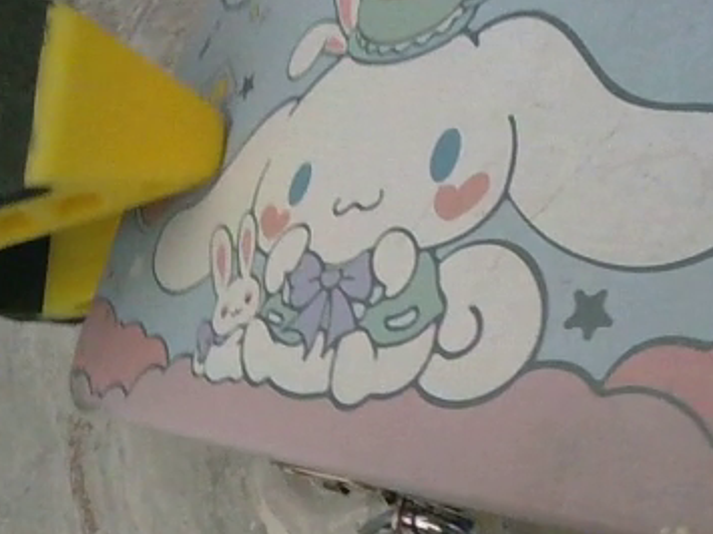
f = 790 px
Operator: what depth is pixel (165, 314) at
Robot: around 15.4cm
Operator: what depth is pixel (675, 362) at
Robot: around 7.2cm
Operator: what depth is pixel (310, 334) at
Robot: around 11.7cm
